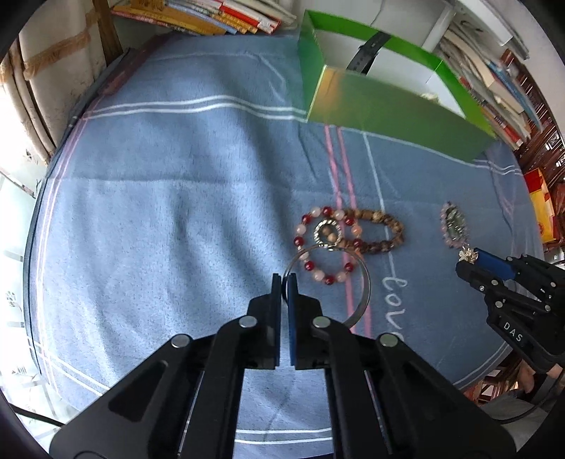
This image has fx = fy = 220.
Operator: Say whether pixel (435,170) sits closer to the lens than pixel (317,207) does. (yes/no)
Robot: No
Operator: For my depth test, please say which of the blue cloth at (177,198) and pixel (230,58) is the farther object.
Robot: I'd go with pixel (230,58).
Operator: Depth to the black strap at (367,53), please. (Unit: centimeters) Round it.
Robot: Depth: 17 cm.
Operator: Please report the distance between the lens and pixel (174,79). (Unit: centimeters) Round it.
Robot: I'd estimate 21 cm.
Operator: What's the length of the vector from the blue cloth at (177,198) to the black strap at (367,53) in centimeters? Round it.
Robot: Estimated: 25 cm.
Operator: Range to pixel (465,259) in centimeters? Round it.
Robot: Estimated at 15 cm.
Operator: Give me the depth of pixel (392,194). (Unit: centimeters) Round it.
Robot: The camera is 20 cm from pixel (392,194).
